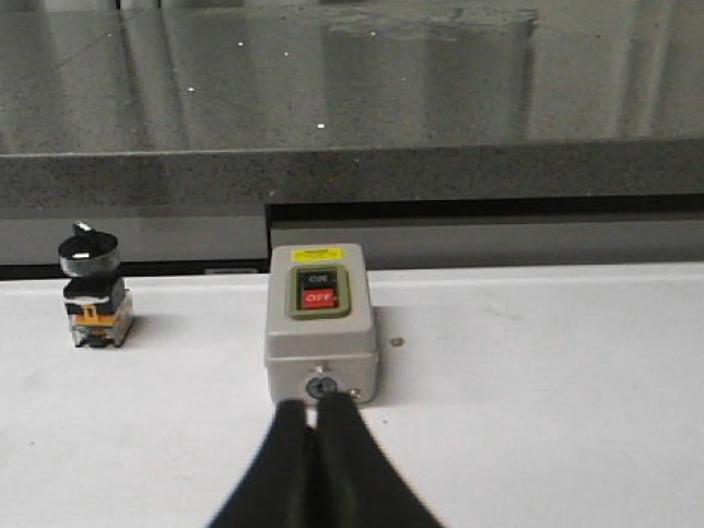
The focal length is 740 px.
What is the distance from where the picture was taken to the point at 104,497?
1.134 feet

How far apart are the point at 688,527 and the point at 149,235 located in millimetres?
374

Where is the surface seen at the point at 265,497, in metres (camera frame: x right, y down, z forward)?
(-0.010, 0.026, 0.082)

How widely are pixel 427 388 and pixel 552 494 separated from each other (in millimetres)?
91

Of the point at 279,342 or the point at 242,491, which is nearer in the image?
the point at 242,491

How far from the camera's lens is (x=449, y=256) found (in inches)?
21.27

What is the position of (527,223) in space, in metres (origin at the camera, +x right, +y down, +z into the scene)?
(0.122, -0.028, 0.526)

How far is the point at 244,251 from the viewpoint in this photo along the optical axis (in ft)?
1.764

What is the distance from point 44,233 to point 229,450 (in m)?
0.245

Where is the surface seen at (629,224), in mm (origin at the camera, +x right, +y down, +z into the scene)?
(192, -27, 529)

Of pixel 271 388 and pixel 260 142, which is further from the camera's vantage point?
pixel 260 142

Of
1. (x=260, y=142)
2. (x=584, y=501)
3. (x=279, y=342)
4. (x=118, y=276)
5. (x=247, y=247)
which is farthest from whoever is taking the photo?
(x=247, y=247)

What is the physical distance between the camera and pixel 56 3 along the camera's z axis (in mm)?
1036

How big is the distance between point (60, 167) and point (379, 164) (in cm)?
21.2

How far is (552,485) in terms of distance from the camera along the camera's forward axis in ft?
1.153

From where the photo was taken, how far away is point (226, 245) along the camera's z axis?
21.04 inches

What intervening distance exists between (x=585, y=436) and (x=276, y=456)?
12.63 inches

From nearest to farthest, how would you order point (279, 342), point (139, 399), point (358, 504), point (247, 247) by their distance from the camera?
point (358, 504) < point (279, 342) < point (139, 399) < point (247, 247)

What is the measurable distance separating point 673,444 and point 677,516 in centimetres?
4.8

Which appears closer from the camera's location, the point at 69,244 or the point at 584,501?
the point at 584,501

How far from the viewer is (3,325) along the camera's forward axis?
0.477 meters

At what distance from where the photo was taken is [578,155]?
0.489 m

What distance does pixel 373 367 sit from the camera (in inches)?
15.38
